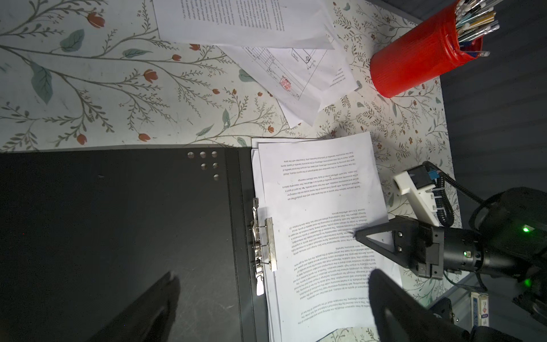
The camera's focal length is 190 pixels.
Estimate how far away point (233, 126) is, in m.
0.28
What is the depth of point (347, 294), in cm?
34.0
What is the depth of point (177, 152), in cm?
24.3
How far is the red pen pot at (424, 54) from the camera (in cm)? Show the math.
Real size ≈ 9.5 cm
Opposite edges: (410, 30), (431, 78)
Apparent size = √((431 - 410)² + (78 - 30)²) = 52 px
Depth = focal length × real size / apparent size = 190 × 9.5 / 52 = 34.7 cm
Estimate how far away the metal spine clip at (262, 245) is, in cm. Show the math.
Real size ≈ 3.1 cm
Opposite edges: (253, 246), (274, 245)
Apparent size = √((274 - 253)² + (246 - 245)²) = 21 px
Depth = focal length × real size / apparent size = 190 × 3.1 / 21 = 28.0 cm
